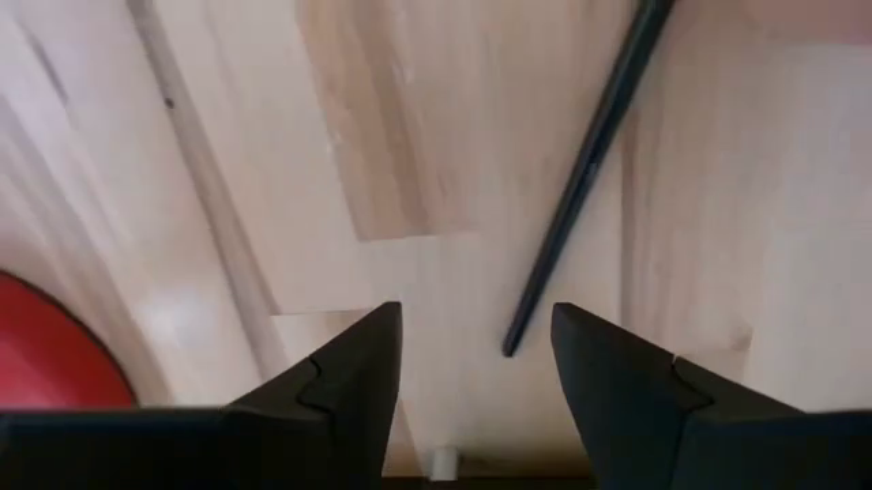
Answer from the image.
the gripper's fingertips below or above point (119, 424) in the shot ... Above
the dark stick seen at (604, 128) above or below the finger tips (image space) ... Above
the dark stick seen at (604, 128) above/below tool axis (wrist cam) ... Up 4.5 centimeters
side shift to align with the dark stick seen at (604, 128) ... Right 3.8 centimeters
